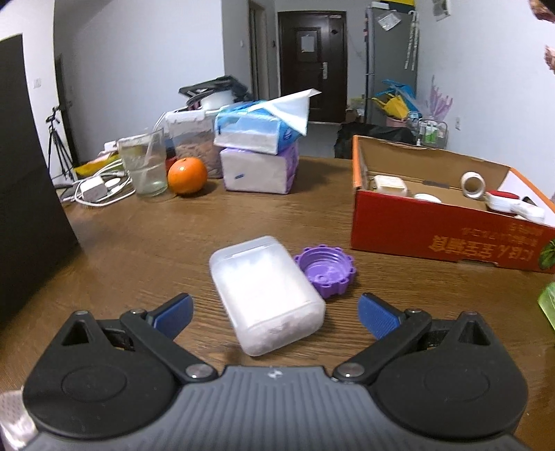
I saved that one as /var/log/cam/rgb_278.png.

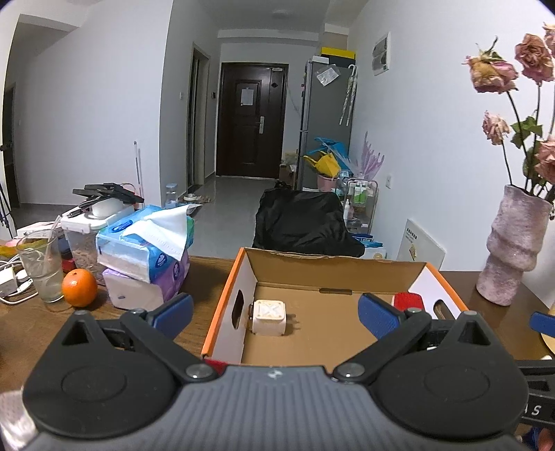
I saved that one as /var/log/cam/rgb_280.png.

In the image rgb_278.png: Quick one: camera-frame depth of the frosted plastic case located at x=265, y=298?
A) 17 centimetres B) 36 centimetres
A) 17 centimetres
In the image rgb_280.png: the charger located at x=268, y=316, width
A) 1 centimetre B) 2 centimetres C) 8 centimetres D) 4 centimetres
D) 4 centimetres
